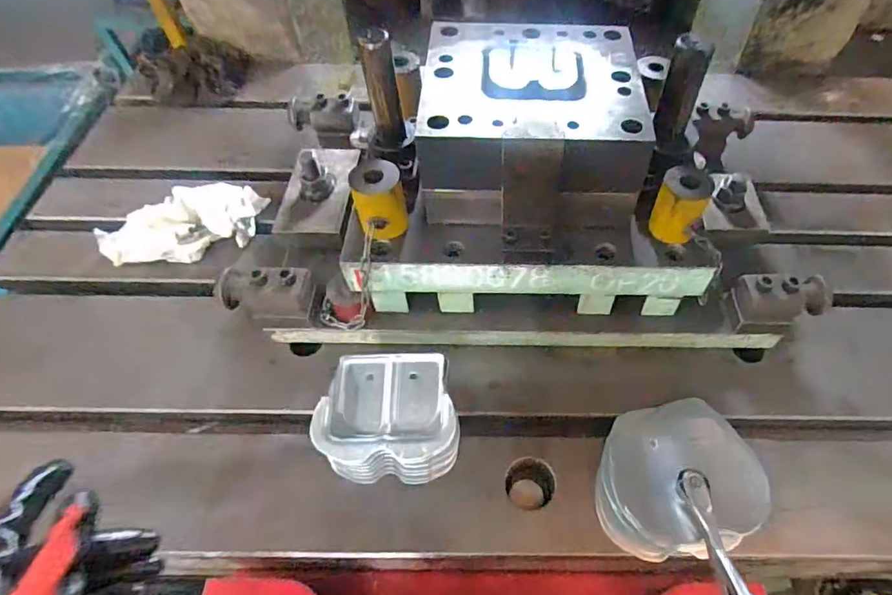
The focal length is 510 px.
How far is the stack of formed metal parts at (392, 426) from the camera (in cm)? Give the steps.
Endpoints: (308, 428), (459, 428)
Physical size ≈ 15.0 cm
Size in pixels = 459 - 308 = 151 px
Distance = focal length × physical size / size in pixels = 510 × 15.0 / 151 = 50.7 cm
